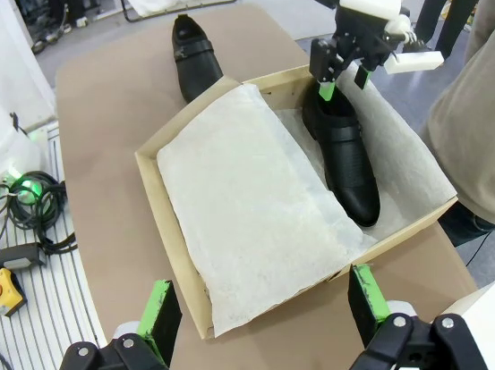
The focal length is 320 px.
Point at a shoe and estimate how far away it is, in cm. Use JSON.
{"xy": [331, 122], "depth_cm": 51.4}
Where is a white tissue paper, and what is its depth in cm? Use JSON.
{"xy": [265, 230], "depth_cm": 42.9}
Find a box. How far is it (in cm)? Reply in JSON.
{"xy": [281, 88], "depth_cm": 55.0}
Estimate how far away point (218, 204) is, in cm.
47.4
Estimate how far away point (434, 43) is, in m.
2.299
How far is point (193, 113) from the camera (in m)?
0.514
